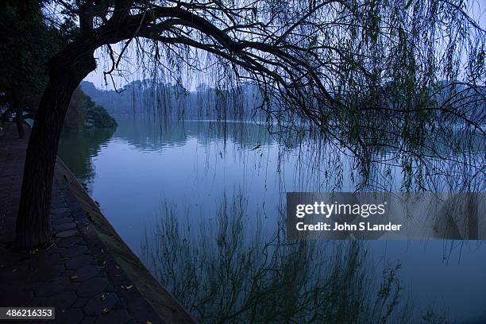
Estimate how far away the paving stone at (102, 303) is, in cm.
217.8
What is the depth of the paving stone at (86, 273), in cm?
263.1
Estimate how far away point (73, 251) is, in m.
3.05
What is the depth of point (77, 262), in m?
2.82
